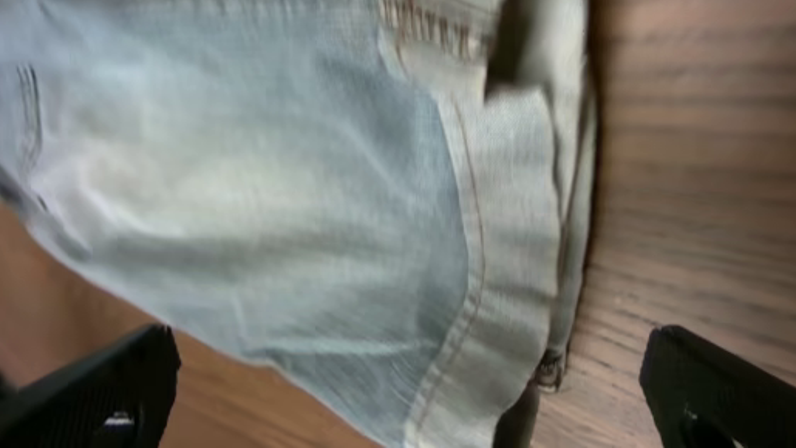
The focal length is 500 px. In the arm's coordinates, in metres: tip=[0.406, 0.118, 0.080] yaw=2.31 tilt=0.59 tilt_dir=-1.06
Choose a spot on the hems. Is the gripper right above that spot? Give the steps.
Hems: pixel (513, 247)
Spot straight below the gripper: (550, 213)
Gap right in the image ~ -0.011 m
Gap up in the image ~ -0.015 m
Image right, in the arm's axes = (cos(yaw), sin(yaw)) = (cos(2.31), sin(2.31)) = (-0.674, 0.739)
Image up, in the arm's axes = (-sin(yaw), cos(yaw)) = (-0.739, -0.674)
Move = gap right * image right + gap up * image up = -0.011 * (-0.674, 0.739) + (-0.015) * (-0.739, -0.674) = (0.018, 0.002) m
Target = tip + move = (0.406, 0.118) + (0.018, 0.002) = (0.424, 0.120) m
Distance to move = sqrt(0.018**2 + 0.002**2) = 0.018 m
Lined up (within 0.02 m)? 0.018 < 0.02, so yes
